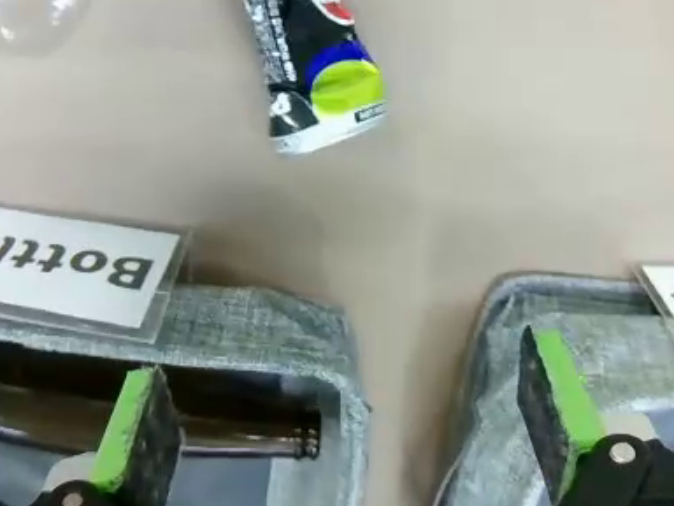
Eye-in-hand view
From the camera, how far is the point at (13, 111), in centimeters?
That's 29.8 centimeters.
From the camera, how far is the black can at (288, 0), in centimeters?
That's 24.4 centimeters.
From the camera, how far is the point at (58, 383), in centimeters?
That's 29.3 centimeters.
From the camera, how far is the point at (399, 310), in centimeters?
That's 33.6 centimeters.
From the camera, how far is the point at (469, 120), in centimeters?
That's 31.2 centimeters.
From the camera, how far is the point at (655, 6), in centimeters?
That's 30.0 centimeters.
